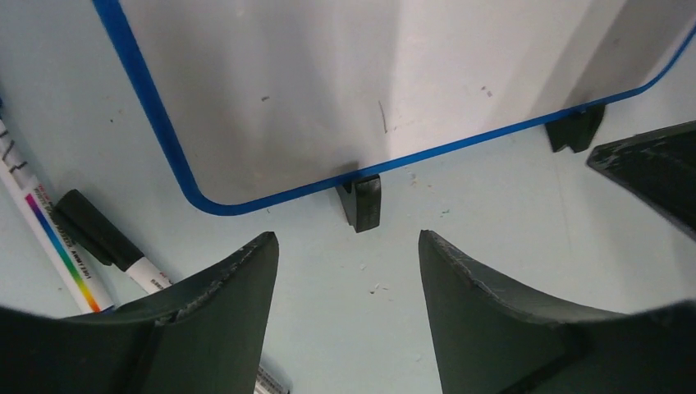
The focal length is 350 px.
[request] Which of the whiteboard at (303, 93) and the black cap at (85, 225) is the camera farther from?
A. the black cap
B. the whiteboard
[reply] A. the black cap
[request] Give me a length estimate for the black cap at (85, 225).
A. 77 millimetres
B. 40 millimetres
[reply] B. 40 millimetres
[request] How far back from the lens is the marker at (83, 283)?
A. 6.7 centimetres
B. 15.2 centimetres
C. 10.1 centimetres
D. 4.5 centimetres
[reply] B. 15.2 centimetres
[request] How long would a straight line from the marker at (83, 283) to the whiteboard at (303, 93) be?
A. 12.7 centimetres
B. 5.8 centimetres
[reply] A. 12.7 centimetres
